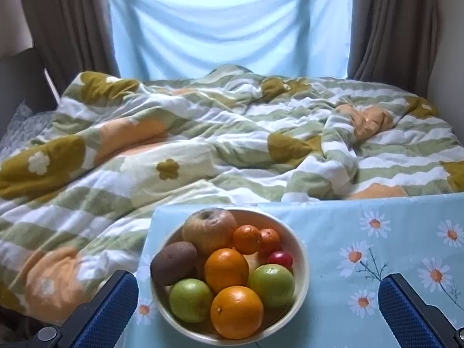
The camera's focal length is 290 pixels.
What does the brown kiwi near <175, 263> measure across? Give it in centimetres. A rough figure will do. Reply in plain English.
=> To fit around the brown kiwi near <175, 263>, the fingers should spread 4 cm.
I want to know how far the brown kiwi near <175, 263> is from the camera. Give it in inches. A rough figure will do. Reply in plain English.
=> Relative to the camera, the brown kiwi near <175, 263> sits at a depth of 12 in.
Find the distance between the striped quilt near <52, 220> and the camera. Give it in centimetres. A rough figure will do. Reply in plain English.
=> The z-distance from the camera to the striped quilt near <52, 220> is 63 cm.
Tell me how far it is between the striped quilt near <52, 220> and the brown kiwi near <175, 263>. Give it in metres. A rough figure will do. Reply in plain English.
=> Between the striped quilt near <52, 220> and the brown kiwi near <175, 263>, the distance is 0.57 m.
